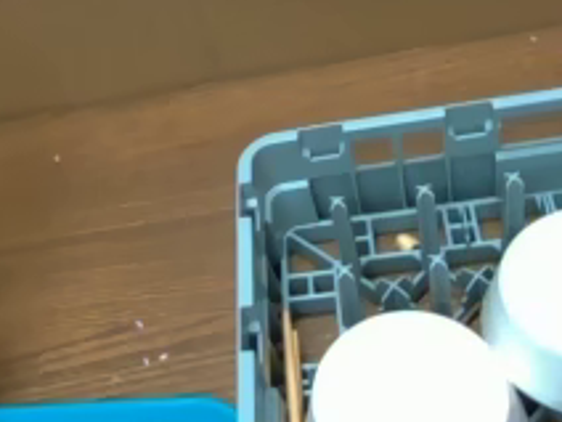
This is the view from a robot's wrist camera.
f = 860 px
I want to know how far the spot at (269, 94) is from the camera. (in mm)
755 millimeters
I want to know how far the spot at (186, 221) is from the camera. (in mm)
677 millimeters
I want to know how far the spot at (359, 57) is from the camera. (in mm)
760 millimeters
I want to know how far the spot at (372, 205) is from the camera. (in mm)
617 millimeters
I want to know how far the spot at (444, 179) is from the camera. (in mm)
597 millimeters
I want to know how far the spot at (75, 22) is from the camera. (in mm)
727 millimeters
